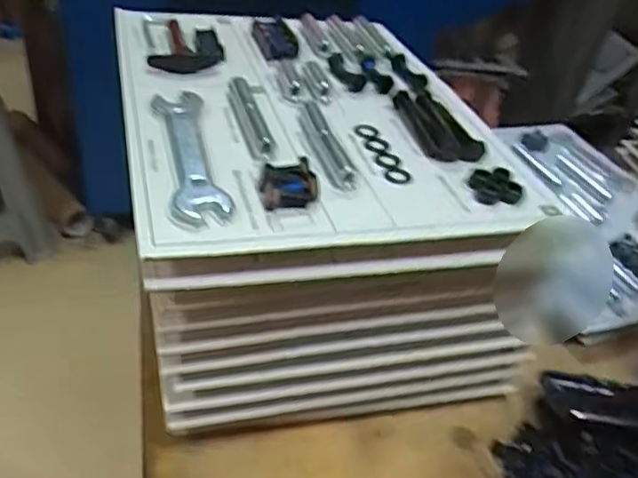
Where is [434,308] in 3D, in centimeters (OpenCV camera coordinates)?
(7.9, 4.8, 41.7)

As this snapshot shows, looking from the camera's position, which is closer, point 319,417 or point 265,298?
point 265,298

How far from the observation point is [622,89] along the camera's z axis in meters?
2.47

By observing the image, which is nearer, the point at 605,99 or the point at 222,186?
the point at 222,186

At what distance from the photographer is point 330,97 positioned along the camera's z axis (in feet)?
1.65

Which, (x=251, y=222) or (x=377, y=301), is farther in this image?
(x=377, y=301)

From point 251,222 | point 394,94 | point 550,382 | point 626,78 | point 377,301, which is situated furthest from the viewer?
point 626,78

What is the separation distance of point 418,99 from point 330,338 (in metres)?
0.22

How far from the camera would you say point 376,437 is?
456 mm

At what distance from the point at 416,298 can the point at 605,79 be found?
2.23 meters

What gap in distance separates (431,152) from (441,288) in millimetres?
102

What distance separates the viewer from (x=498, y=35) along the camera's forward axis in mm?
2024

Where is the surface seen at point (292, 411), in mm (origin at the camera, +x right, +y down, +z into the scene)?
(-19, 123, 436)

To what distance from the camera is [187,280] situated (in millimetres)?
330

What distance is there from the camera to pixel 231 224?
1.141 feet

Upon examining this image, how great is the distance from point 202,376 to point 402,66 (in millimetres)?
340

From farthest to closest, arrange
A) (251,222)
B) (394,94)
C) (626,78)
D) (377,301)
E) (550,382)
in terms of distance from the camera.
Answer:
(626,78) → (394,94) → (550,382) → (377,301) → (251,222)

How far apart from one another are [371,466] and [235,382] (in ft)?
0.40

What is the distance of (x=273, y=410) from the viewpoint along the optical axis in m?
0.43

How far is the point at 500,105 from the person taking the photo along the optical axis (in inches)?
79.49

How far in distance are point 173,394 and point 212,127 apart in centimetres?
18.1

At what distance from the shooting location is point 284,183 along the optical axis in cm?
37.2

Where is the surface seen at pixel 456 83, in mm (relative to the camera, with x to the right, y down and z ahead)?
(423, -480, 1880)
